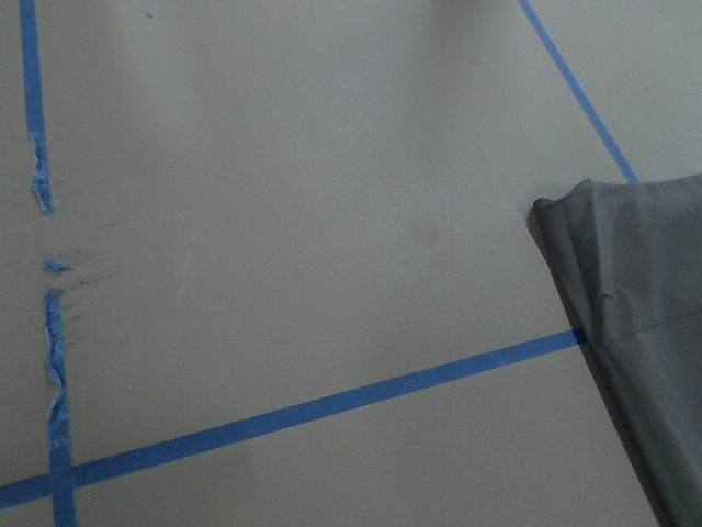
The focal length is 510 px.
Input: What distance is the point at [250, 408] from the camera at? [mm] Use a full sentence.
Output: Relative to the camera, the point at [250, 408] sits at a depth of 264 mm.
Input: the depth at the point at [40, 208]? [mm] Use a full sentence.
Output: From where the picture was taken, the point at [40, 208] is about 288 mm away.
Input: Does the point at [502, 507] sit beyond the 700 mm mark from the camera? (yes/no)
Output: No
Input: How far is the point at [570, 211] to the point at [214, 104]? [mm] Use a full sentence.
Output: Going straight from the point at [570, 211] to the point at [214, 104] covers 255 mm.
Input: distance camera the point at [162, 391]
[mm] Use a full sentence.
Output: The point at [162, 391] appears at a camera distance of 259 mm.
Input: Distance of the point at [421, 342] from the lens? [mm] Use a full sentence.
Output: The distance between the lens and the point at [421, 342] is 297 mm.
